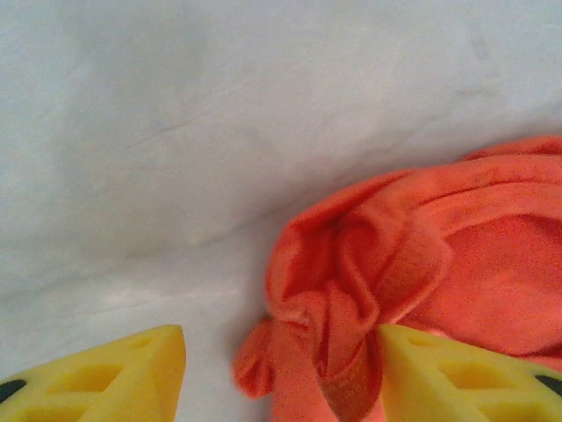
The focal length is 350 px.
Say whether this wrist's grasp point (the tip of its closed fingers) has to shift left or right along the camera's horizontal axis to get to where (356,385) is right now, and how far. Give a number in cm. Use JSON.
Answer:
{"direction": "right", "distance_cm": 2.1}

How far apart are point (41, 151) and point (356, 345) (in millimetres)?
97

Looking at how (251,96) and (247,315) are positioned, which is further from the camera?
(247,315)

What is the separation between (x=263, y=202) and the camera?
0.112 metres

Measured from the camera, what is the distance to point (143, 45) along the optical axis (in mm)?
84

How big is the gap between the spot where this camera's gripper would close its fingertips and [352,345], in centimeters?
2.0

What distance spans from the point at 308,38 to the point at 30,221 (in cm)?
9.1

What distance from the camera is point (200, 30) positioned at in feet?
0.284

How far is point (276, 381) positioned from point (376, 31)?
0.411 feet

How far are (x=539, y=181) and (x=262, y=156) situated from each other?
0.336ft

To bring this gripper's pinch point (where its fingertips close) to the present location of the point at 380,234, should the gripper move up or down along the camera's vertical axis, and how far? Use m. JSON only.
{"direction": "up", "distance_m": 0.028}

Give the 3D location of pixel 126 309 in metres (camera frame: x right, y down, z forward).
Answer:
(-0.049, 0.032, 0.112)

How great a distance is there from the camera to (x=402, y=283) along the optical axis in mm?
103

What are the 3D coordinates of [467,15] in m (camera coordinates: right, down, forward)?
(0.061, -0.062, 0.108)

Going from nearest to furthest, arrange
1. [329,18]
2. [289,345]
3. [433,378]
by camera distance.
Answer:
[433,378] < [329,18] < [289,345]

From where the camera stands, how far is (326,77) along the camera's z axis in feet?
0.334

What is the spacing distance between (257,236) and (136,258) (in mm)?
39

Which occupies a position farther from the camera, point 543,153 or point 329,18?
point 543,153

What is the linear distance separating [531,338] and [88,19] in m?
0.196

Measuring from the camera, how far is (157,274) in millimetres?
111

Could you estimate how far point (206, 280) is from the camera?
0.385ft

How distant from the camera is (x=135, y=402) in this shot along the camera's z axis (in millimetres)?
62

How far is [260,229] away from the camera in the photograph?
0.116m

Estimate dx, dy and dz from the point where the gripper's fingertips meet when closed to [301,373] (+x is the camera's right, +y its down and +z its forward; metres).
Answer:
(0.009, 0.024, 0.033)

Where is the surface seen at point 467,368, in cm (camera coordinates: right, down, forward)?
(4.0, 3.3, 7.1)

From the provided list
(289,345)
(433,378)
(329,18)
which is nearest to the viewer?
(433,378)

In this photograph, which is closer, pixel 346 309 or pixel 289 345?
pixel 346 309
